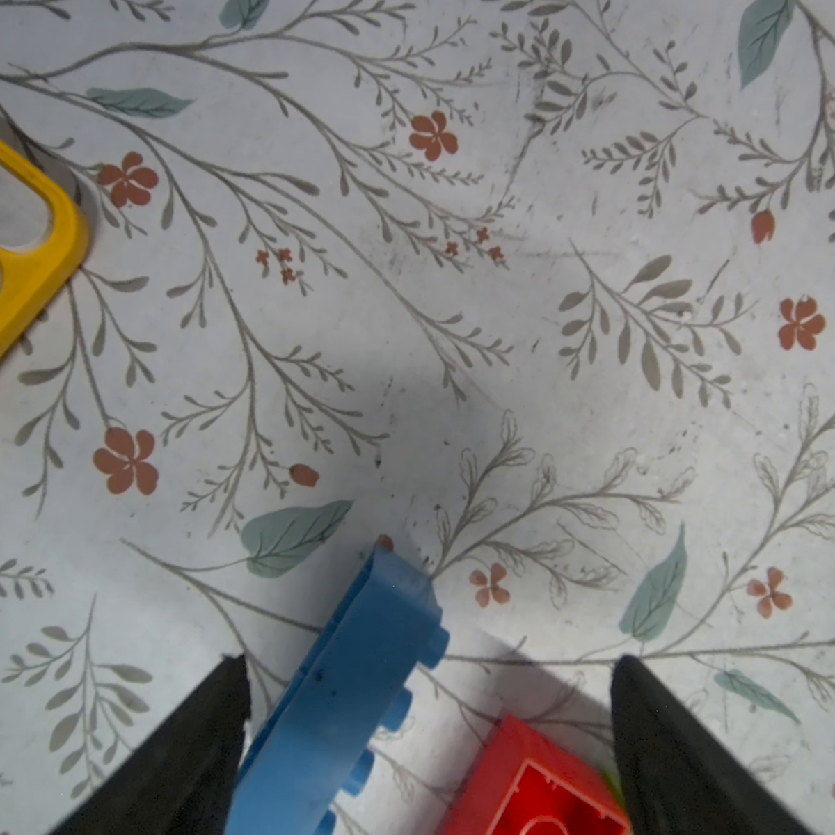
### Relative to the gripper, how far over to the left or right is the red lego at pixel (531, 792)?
About 2.7 cm right.

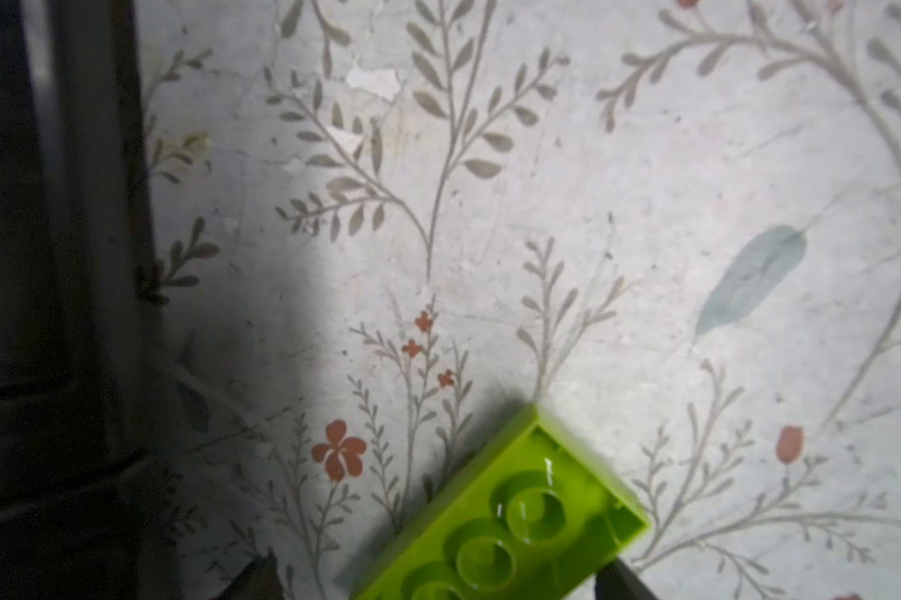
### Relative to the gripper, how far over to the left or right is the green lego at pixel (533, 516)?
About 2.2 cm right.

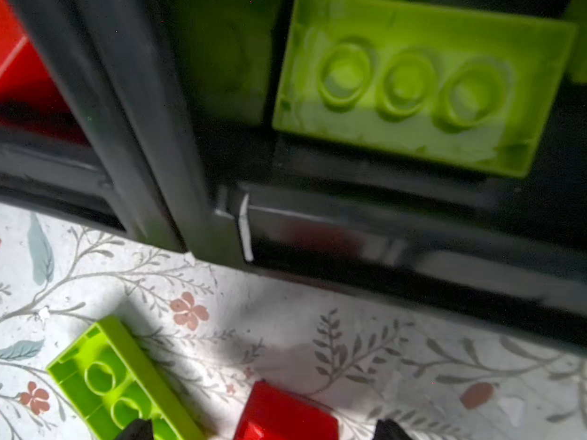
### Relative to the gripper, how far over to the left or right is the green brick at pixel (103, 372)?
About 6.5 cm left.

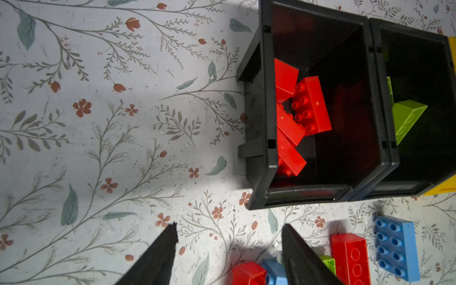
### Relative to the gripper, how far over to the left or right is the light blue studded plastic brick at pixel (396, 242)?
About 21.3 cm right.

